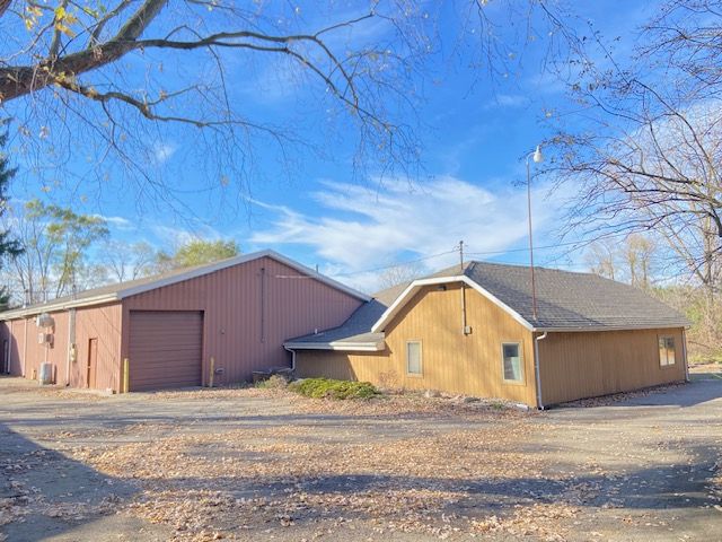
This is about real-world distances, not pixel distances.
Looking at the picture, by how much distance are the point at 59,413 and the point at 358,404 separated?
7.51m

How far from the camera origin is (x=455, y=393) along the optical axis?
52.0 ft

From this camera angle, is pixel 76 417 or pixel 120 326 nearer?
pixel 76 417

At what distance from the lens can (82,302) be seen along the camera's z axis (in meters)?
20.5

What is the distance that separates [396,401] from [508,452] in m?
6.51

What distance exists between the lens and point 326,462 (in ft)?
25.8

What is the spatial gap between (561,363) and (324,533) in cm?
1133

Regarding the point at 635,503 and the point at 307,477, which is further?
the point at 307,477

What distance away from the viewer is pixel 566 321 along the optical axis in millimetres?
15047

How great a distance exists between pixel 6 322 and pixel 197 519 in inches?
1280

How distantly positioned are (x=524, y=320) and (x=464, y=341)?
2.38m

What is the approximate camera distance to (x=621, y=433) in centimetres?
1029

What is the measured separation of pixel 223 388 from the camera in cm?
1898

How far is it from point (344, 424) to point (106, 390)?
10.8m

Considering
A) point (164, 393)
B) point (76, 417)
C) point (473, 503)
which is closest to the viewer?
point (473, 503)

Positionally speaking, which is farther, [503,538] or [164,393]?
[164,393]

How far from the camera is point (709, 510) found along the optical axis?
18.1 feet

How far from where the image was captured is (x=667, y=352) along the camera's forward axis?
1942 cm

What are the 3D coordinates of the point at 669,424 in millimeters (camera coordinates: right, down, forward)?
(6378, 3160, 11227)

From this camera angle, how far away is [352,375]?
19688 mm

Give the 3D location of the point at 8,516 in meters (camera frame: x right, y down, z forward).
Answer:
(-3.49, 2.43, 5.37)

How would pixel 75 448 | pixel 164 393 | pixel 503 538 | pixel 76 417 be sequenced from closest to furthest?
pixel 503 538, pixel 75 448, pixel 76 417, pixel 164 393

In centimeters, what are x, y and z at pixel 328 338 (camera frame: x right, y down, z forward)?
(-125, 262, 2119)
